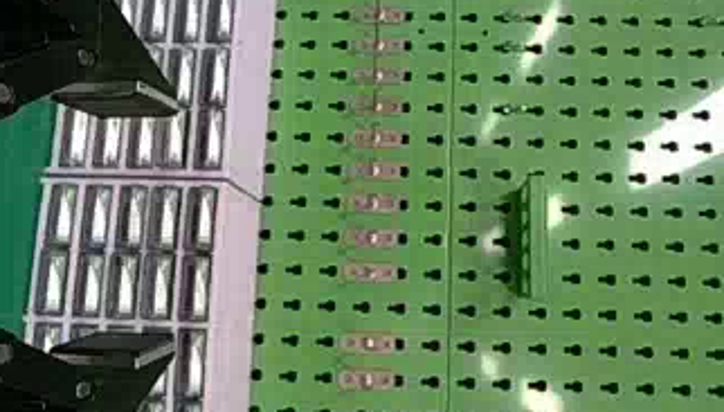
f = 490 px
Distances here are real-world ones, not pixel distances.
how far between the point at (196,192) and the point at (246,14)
24.4 centimetres
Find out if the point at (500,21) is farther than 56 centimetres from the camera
Yes
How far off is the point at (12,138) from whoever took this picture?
54.9 centimetres
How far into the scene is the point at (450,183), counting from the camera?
71.1 centimetres
